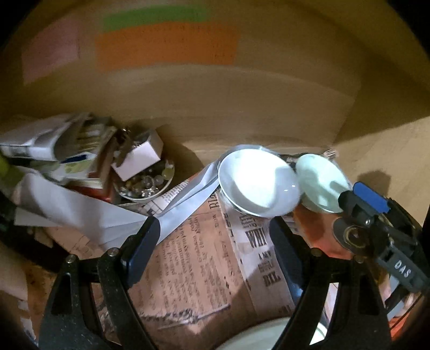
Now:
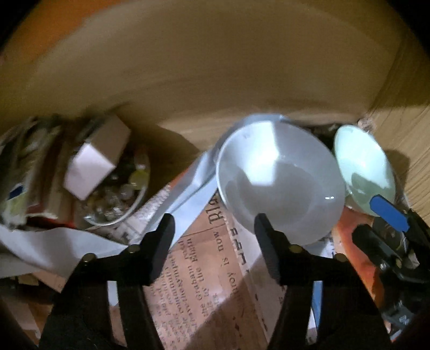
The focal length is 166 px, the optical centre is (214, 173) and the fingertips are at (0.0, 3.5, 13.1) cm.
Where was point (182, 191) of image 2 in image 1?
[194, 186]
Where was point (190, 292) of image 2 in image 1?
[193, 255]
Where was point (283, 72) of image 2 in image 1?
[265, 118]
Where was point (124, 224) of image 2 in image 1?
[152, 202]
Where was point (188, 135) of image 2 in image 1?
[198, 153]
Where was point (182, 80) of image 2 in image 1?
[203, 117]
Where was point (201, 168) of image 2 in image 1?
[206, 174]
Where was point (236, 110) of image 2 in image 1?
[231, 140]
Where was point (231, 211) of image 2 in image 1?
[225, 202]
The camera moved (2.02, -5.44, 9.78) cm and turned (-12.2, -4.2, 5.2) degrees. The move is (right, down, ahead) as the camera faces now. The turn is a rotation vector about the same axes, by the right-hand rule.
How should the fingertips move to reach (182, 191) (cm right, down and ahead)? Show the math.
Same point in image 1: (194, 186)
Lens distortion: small
Corrected for the turn = (194, 186) rotated by (12.2, 4.2, -5.2) degrees = (206, 152)
Disparity in y = 152 - 191 = -39 px
Pixels from centre = 152 - 173 = -21 px
Depth = (focal length * move down - pixels from centre * move ahead) / disparity = (166 * (-5.44) - (-21) * 9.78) / (-39) = (-903.04 - (-205.38)) / (-39) = -697.66 / (-39) = 17.9 cm
Right of the camera = (x - centre x) * depth / focal length = (182 - 214) * 17.9 / 166 = -3.5 cm
Down from the camera = (y - centre y) * depth / focal length = (191 - 173) * 17.9 / 166 = 1.9 cm
Offset = (right, down, depth) - fingertips = (-3.5, 1.9, 17.9) - (0.0, 3.5, 13.1) = (-3.5, -1.6, 4.8) cm
Between the fingers? no
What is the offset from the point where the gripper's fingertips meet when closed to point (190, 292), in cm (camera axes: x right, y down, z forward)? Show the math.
Same point in image 1: (193, 255)
Lens distortion: too large to triangulate
Estimated depth: about 14.0 cm
Right of the camera: about -2.5 cm
Down from the camera: about 12.4 cm
Offset = (right, down, depth) - fingertips = (-2.5, 12.4, 14.0) - (0.0, 3.5, 13.1) = (-2.5, 8.9, 0.9) cm
Between the fingers? no
